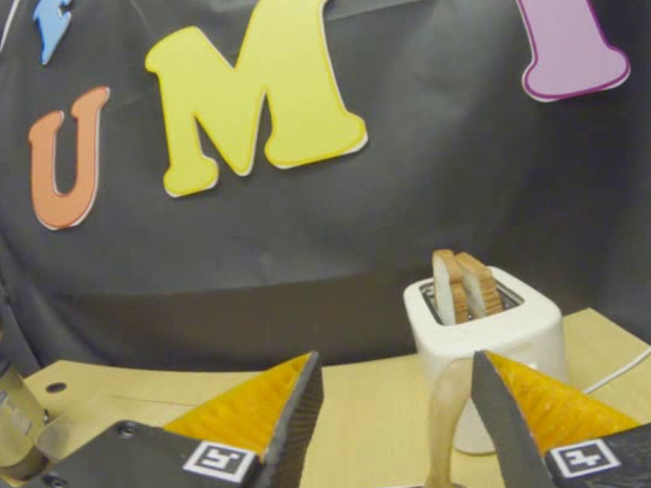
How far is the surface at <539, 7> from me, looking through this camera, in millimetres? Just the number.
339

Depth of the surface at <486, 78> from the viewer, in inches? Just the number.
16

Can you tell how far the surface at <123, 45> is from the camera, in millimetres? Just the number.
613

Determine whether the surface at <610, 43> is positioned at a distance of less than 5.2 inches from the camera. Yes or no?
no

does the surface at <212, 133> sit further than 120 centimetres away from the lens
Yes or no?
no

